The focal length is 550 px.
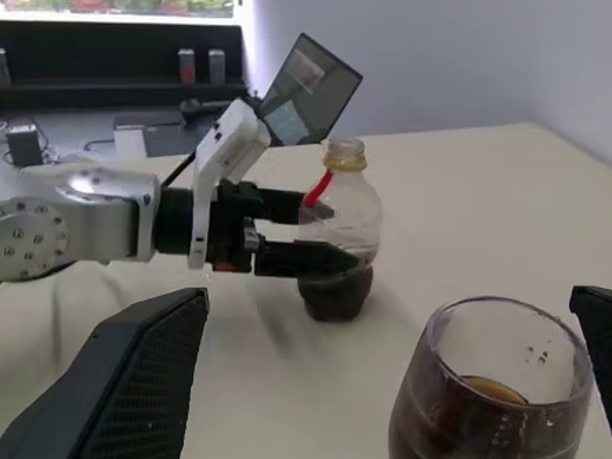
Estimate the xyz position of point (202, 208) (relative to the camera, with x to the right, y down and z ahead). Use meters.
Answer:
(-0.068, -0.014, 0.363)

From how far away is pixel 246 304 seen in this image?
453 mm

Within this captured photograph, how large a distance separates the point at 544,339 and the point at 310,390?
215mm

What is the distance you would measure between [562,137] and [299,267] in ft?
2.018

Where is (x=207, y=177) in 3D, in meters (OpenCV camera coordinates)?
(-0.063, -0.033, 0.356)

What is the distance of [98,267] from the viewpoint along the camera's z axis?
0.488 m

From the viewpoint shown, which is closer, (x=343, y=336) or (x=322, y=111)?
(x=343, y=336)

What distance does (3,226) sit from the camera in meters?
0.328

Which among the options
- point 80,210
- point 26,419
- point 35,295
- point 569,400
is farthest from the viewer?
point 35,295

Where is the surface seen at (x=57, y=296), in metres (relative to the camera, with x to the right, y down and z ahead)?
(-0.202, 0.055, 0.452)

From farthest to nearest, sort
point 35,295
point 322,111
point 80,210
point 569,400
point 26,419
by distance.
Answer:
point 322,111, point 35,295, point 80,210, point 569,400, point 26,419

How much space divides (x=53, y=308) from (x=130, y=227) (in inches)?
5.26

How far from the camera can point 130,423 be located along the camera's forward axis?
69 millimetres

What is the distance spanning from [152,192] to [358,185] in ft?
0.475

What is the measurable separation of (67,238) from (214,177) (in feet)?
0.324

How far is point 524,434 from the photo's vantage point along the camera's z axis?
165 millimetres

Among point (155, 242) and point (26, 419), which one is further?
point (155, 242)

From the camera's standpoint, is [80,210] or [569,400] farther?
[80,210]

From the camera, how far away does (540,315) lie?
199 mm

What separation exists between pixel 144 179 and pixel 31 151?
62.30 inches

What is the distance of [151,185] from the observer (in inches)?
14.43

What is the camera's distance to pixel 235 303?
17.80 inches

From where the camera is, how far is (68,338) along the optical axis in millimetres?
414
